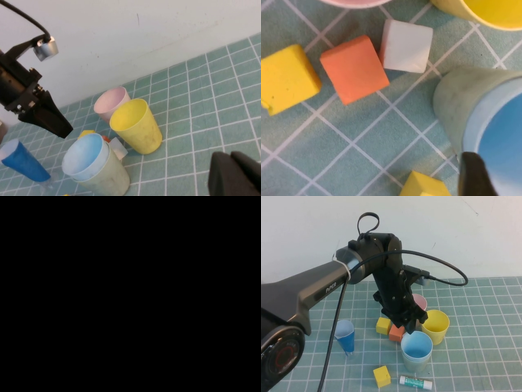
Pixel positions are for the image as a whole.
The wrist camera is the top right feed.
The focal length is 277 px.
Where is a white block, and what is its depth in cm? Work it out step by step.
Position in the image: (406, 46)
Opposite edges: (382, 42), (429, 51)
Size in pixels = sqrt((429 - 382)^2 + (51 - 42)^2) = 48 px
Actual size ≈ 3.5 cm
Distance = focal length * actual size / size in pixels = 277 * 3.5 / 48 = 20.2 cm
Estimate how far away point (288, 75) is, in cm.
18.0
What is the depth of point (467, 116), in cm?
16.3
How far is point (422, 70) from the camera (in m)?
0.21
